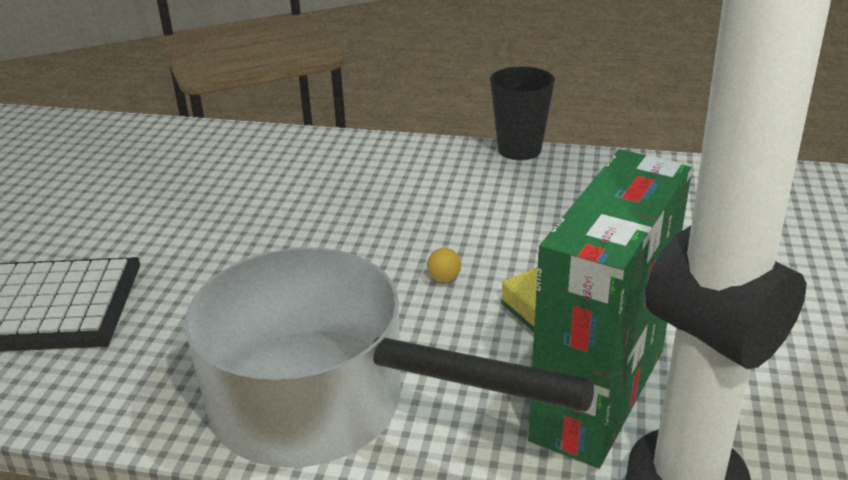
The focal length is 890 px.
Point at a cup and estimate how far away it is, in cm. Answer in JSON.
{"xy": [521, 110], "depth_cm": 105.3}
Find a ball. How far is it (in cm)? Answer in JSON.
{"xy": [444, 264], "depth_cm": 87.1}
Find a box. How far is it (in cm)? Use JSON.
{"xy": [604, 299], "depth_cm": 60.0}
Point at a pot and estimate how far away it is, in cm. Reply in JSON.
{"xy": [318, 332], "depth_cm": 82.6}
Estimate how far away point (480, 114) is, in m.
3.11
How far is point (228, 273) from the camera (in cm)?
75.9
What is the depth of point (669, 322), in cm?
56.7
